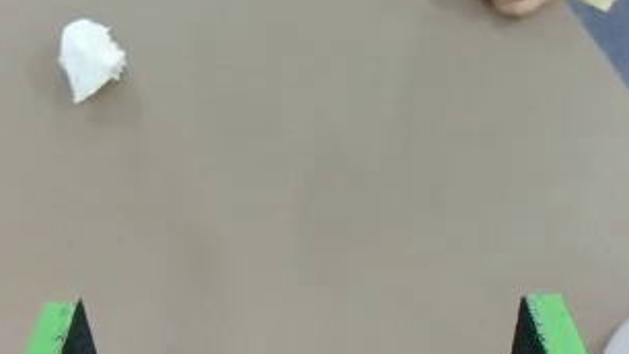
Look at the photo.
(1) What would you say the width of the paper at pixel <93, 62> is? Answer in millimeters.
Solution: That'd be about 41 millimeters.
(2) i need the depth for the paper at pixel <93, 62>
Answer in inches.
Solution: About 19.7 inches from the camera.
